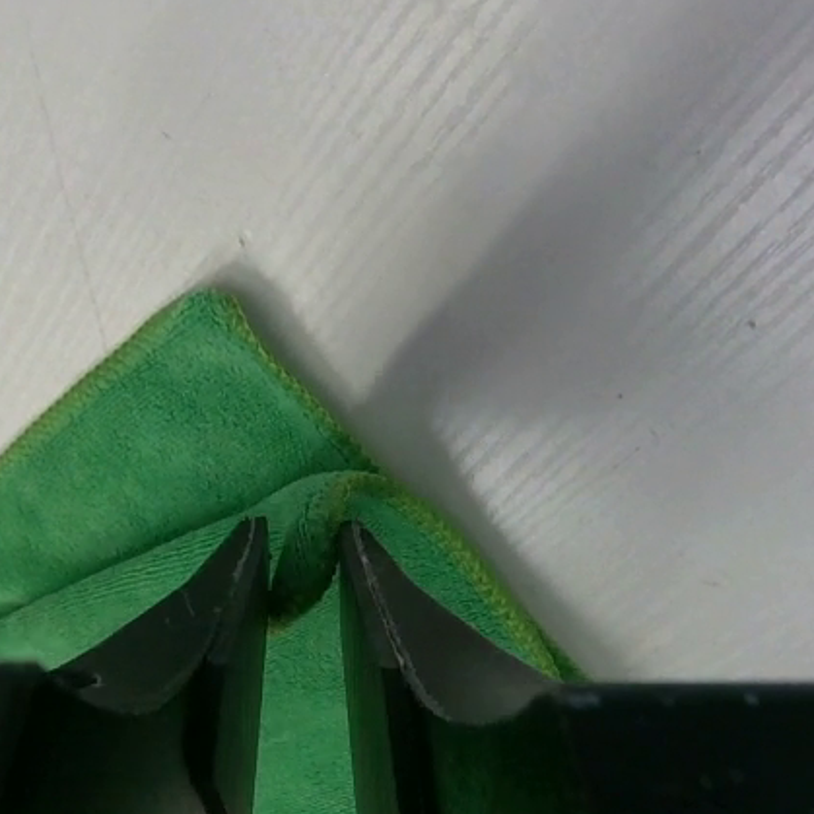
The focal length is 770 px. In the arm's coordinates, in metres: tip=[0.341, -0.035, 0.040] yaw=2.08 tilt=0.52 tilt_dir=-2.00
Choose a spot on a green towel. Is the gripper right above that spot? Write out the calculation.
Green towel: pixel (187, 436)
Where the gripper would land: (311, 523)
Gap right in the image ~ -0.039 m
Gap up in the image ~ 0.004 m
Image right, in the arm's axes = (cos(yaw), sin(yaw)) = (cos(2.08), sin(2.08)) = (-0.487, 0.873)
Image up, in the arm's axes = (-sin(yaw), cos(yaw)) = (-0.873, -0.487)
Move = gap right * image right + gap up * image up = -0.039 * (-0.487, 0.873) + 0.004 * (-0.873, -0.487) = (0.016, -0.036) m
Goal = tip + move = (0.341, -0.035) + (0.016, -0.036) = (0.357, -0.071) m
Distance to move = sqrt(0.016**2 + (-0.036)**2) = 0.039 m
Lined up (within 0.02 m)? 0.039 >= 0.02, so no
